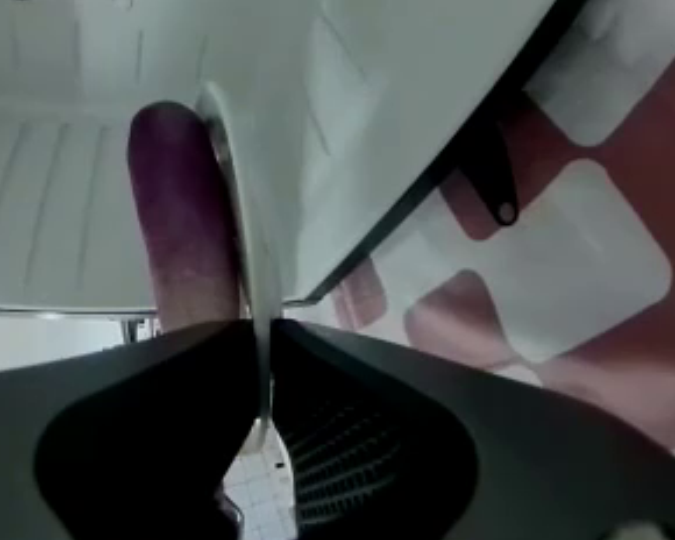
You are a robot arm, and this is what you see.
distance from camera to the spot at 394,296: 299 mm
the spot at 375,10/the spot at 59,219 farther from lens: the spot at 59,219
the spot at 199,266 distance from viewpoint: 127 mm
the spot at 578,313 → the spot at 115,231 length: 322 mm
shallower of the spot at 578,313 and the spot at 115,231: the spot at 578,313
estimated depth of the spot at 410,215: 269 mm
